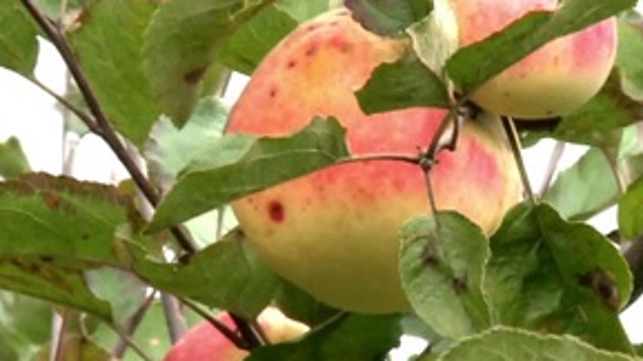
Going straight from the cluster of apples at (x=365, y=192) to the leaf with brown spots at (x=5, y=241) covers 14 cm.
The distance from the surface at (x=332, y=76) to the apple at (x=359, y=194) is 3 cm.
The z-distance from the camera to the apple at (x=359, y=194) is 91 cm.
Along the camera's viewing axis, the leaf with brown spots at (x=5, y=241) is 99 cm out.
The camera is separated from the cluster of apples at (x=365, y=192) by 91 cm.
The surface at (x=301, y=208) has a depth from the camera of 91 cm.
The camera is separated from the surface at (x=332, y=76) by 92 cm.
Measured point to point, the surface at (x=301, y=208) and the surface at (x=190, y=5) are 8 cm apart.
